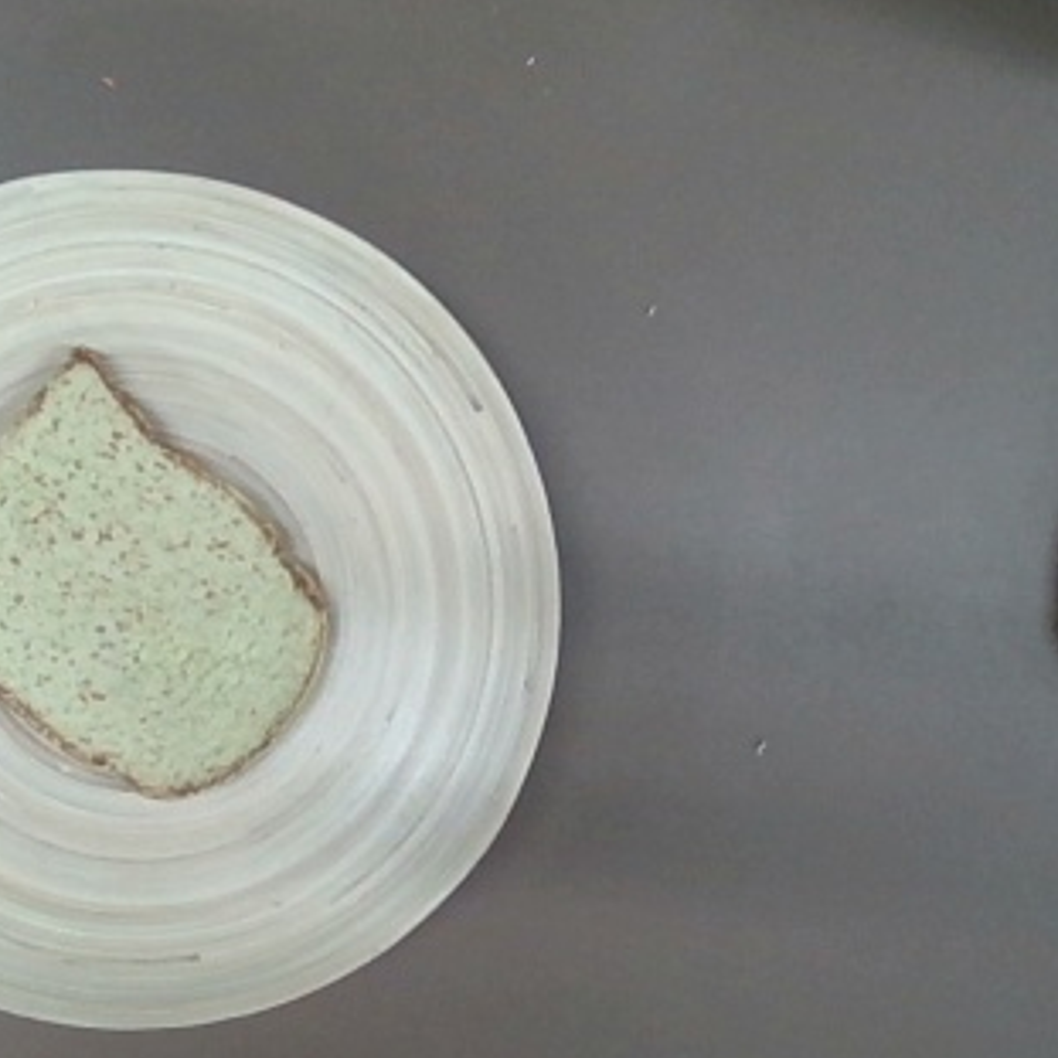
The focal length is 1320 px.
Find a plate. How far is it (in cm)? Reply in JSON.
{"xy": [392, 542], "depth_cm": 49.8}
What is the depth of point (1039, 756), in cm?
56.4
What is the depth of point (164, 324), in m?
0.47
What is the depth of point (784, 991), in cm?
56.4
